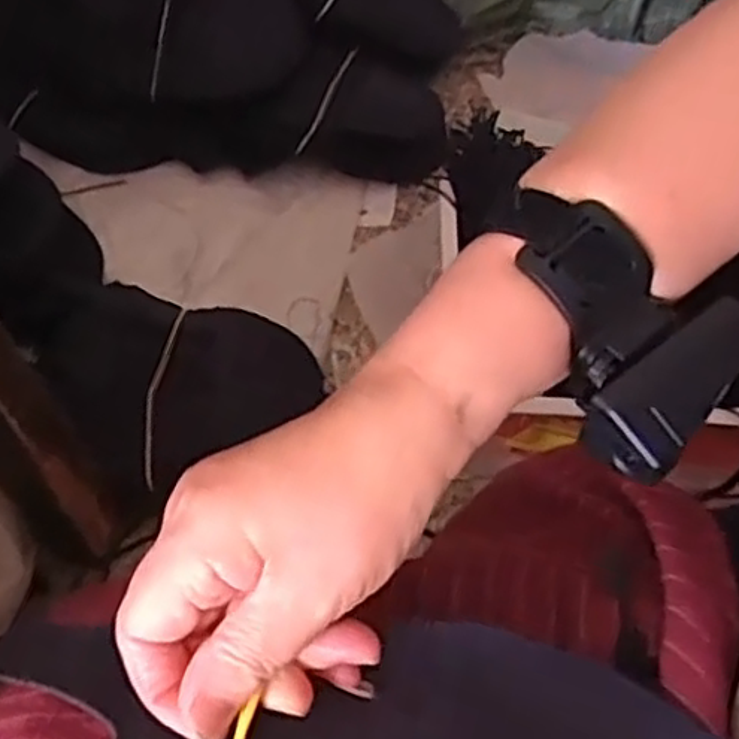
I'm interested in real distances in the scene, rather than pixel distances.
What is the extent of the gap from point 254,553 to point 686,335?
0.535ft

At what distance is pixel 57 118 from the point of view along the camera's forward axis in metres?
0.95

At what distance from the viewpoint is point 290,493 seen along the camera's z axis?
27.5 centimetres

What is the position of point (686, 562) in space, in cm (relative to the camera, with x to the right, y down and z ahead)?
(11.7, 7.1, 36.3)

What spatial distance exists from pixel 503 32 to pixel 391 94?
7.83 inches

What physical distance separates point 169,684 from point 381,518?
8.7cm

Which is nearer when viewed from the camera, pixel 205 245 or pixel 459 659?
pixel 459 659

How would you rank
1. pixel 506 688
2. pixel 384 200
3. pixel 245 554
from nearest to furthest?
pixel 245 554 → pixel 506 688 → pixel 384 200

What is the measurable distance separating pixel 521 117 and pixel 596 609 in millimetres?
810

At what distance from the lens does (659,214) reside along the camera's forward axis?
1.006 ft

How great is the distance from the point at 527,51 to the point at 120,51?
18.32 inches

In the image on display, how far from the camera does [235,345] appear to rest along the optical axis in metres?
0.82

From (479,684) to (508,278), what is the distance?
136 mm

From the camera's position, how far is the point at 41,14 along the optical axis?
886 millimetres

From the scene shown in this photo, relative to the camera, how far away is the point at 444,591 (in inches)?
14.44

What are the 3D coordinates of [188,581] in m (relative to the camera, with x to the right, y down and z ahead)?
(-0.056, 0.064, 0.279)

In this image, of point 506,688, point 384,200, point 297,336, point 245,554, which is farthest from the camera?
point 384,200

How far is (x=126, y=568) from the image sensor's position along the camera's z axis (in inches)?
30.75

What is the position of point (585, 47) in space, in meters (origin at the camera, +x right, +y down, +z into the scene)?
(0.248, -0.377, 1.056)

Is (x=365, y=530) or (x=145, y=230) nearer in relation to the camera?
(x=365, y=530)

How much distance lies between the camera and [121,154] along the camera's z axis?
98.5 cm

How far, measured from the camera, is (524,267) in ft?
1.02
